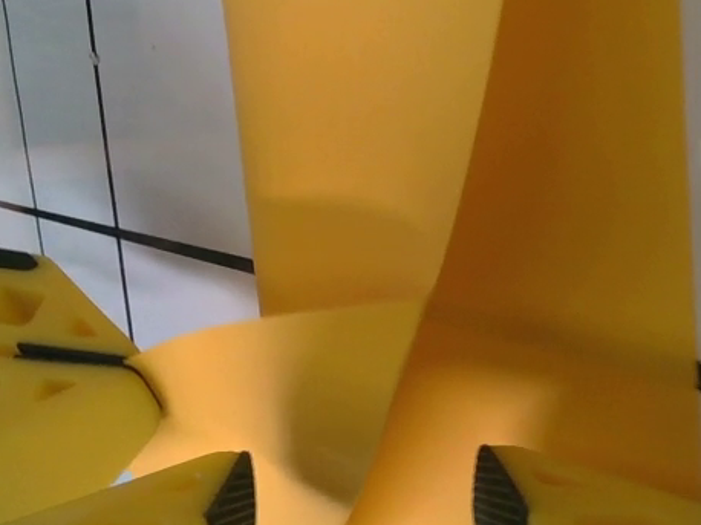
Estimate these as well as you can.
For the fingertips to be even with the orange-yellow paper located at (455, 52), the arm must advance 32 mm.
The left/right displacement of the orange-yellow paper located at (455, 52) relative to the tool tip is 14 mm right.
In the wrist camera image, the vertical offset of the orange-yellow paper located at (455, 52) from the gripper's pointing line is 59 mm up.
